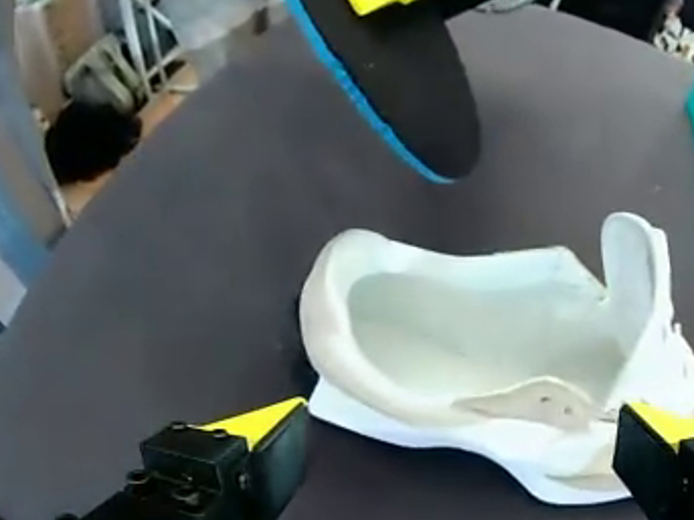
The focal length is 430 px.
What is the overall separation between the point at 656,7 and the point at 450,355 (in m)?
1.755

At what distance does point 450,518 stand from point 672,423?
18.5cm

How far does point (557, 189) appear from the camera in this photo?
1.193 ft

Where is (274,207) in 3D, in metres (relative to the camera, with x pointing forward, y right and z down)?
(0.362, -0.064, -0.044)

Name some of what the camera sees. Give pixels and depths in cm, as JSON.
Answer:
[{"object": "shoe", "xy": [498, 351], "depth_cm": 21.3}, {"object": "insole", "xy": [403, 77], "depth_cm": 14.2}]

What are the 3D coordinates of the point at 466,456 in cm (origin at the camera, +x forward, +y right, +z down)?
(23.6, 6.8, 12.2)

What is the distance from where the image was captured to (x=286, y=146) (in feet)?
1.336

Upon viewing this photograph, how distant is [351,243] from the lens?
0.189m

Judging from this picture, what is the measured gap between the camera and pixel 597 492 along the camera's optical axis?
7.62 inches

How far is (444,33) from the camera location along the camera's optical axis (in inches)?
7.16

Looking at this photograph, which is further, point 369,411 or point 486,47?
point 486,47

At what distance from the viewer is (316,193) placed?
0.369 meters

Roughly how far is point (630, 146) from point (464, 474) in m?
0.412

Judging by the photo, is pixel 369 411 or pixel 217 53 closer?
pixel 369 411

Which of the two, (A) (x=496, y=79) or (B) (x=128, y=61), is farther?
(B) (x=128, y=61)

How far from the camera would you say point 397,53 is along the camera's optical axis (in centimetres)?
14.3

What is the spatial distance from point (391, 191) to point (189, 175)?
199 millimetres

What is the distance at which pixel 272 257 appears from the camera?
0.332m
